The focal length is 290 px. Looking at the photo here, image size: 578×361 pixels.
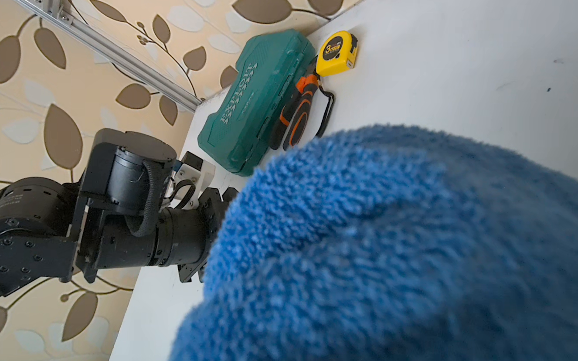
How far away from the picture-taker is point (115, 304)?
0.730m

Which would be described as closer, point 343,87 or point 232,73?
point 343,87

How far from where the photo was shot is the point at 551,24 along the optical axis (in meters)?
0.277

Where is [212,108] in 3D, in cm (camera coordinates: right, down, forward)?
(-21.0, -18.2, 76.5)

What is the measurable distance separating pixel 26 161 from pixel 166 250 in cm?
60.1

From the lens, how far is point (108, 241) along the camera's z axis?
0.246 meters

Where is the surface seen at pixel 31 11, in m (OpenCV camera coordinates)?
(-0.640, -0.393, 0.633)

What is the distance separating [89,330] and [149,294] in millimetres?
243

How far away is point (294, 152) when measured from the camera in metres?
0.069

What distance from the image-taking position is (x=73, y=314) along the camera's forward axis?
2.172ft

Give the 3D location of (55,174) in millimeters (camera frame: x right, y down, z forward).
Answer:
(-584, -14, 650)

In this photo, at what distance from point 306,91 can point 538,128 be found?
10.80 inches

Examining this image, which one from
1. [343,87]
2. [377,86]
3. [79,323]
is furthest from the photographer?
[79,323]

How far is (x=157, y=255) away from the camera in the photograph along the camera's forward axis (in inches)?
11.30

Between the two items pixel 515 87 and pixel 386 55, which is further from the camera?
pixel 386 55

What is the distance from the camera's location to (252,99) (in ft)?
1.589

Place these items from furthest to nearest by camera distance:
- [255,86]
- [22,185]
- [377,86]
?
[255,86] > [377,86] > [22,185]

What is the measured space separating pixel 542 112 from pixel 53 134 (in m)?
0.879

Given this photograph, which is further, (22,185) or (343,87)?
(343,87)

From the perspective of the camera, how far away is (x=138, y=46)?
71.1cm

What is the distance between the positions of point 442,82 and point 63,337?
2.940 feet

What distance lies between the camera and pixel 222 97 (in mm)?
735

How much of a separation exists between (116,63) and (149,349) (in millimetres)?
682
